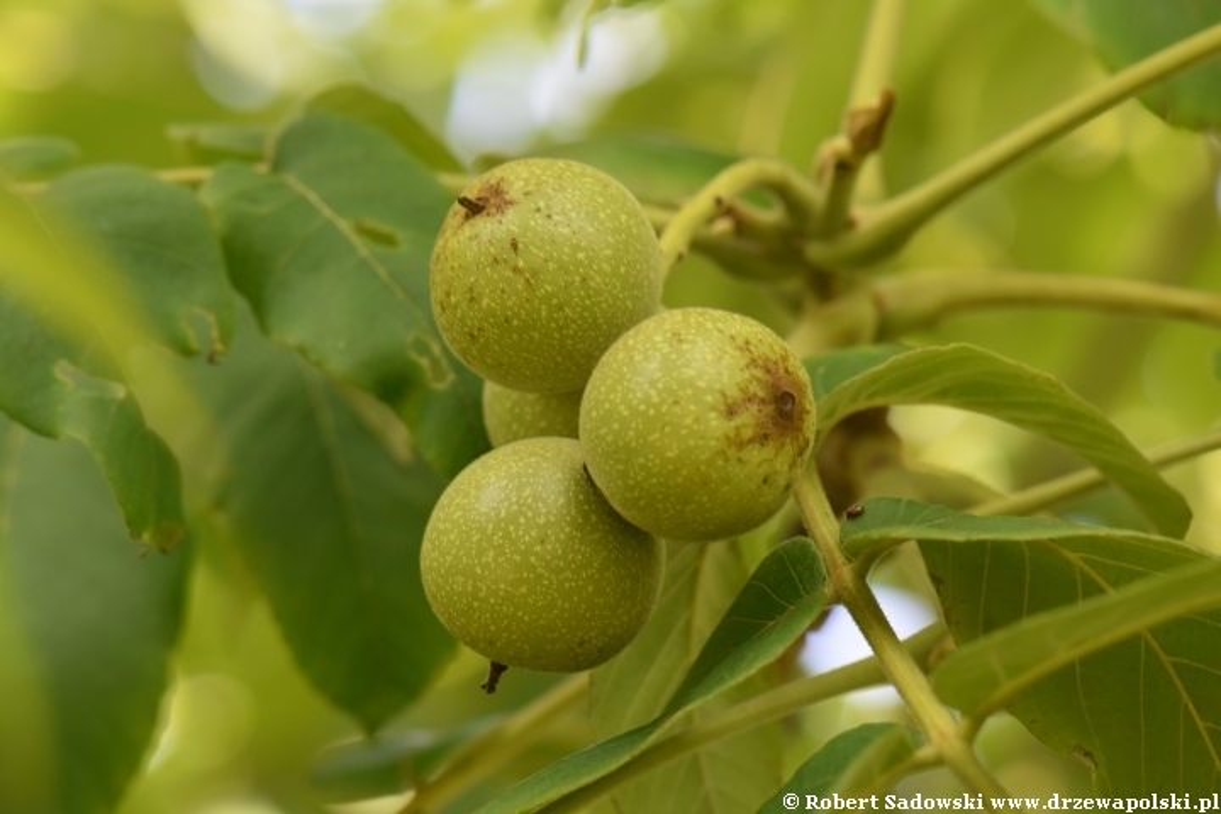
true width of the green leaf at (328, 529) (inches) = 2.0
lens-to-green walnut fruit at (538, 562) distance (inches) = 13.6
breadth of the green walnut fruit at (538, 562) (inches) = 1.6
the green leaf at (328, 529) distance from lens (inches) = 19.0
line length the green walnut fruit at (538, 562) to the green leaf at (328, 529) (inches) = 5.8
